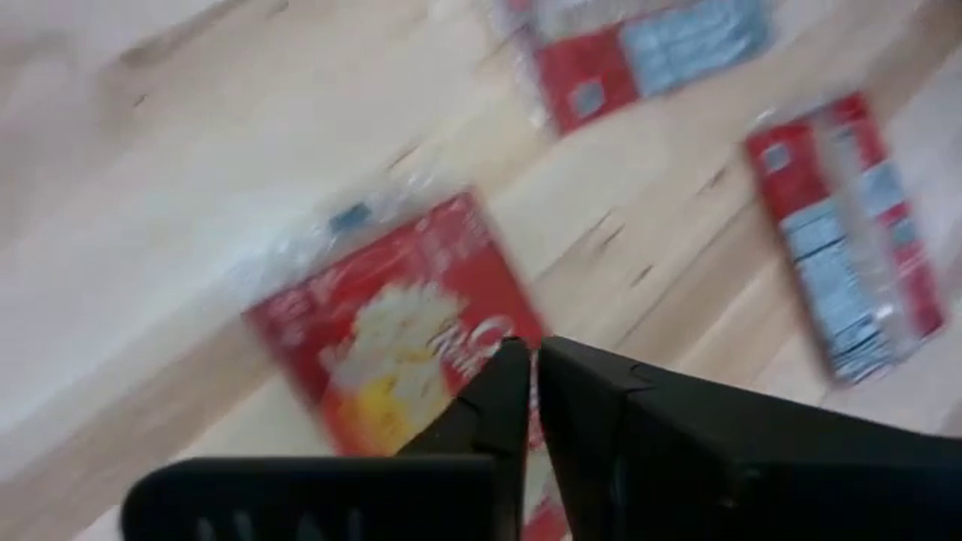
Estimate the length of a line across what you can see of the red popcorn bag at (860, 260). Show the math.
Physical size ≈ 17.4 cm
Edges: (801, 113), (900, 360)
Apparent size = √((900 - 801)² + (360 - 113)²) = 266 px
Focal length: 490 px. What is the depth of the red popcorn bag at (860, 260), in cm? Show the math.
Distance from the camera = focal length · physical size / apparent size = 490 · 17.4 / 266 = 32.1 cm
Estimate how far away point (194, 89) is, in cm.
20.8
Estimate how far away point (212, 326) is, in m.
0.202
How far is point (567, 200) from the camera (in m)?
0.265
